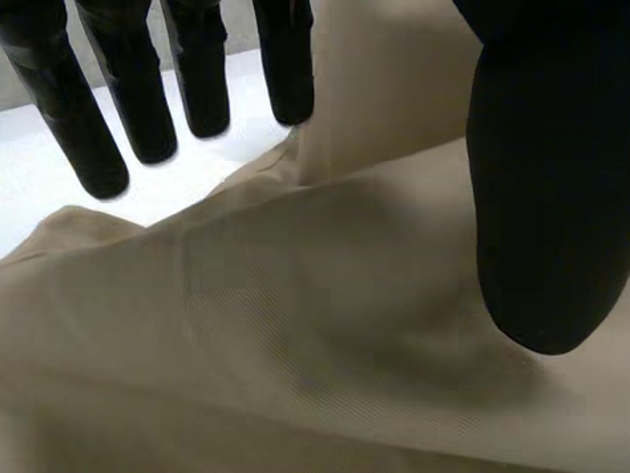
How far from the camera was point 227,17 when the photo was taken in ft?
2.717

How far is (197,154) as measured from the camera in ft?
1.389

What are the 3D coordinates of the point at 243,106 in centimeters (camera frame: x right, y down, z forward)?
(-7.3, -13.2, 54.0)

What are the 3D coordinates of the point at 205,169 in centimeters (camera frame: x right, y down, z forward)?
(-8.3, -5.0, 39.4)

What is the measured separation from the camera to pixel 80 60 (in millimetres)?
697

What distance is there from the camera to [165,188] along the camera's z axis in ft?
1.212

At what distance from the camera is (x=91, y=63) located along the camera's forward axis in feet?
2.312

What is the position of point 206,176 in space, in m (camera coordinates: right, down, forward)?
(-0.080, -0.044, 0.384)

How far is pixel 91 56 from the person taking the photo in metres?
0.702

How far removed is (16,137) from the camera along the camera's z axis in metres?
0.521

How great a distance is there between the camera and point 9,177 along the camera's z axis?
1.343 ft

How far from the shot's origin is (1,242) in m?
0.309
